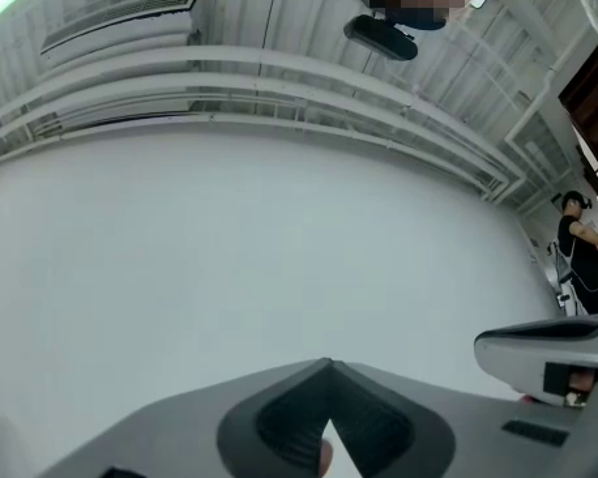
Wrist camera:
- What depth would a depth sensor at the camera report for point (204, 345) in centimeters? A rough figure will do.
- approx. 56 centimeters
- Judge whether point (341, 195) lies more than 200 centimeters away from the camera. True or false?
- false
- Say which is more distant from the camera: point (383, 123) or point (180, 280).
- point (383, 123)
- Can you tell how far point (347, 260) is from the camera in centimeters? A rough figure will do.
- approx. 86 centimeters
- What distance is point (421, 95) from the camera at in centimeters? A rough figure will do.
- approx. 128 centimeters
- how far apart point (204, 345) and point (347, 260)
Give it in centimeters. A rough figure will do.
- approx. 66 centimeters
